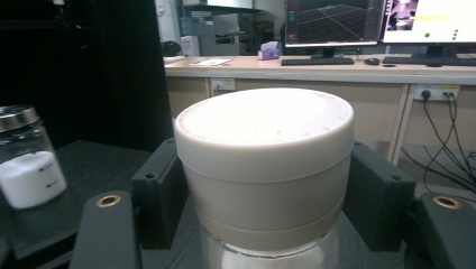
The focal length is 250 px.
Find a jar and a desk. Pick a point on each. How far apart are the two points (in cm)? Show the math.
Jar: at (26, 160), depth ≈ 23.8 cm
Desk: at (313, 67), depth ≈ 139.9 cm
Difference across the image ≈ 76.2 cm
Depth difference = 139.9 − 23.8 = 116.1 cm
Total distance = √(difference across the image² + depth difference²) = √(76.2² + 116.1²) = 138.9 cm
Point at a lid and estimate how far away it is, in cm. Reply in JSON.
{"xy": [264, 163], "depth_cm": 6.0}
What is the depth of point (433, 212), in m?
0.061
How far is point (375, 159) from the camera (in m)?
0.082
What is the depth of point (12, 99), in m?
1.150
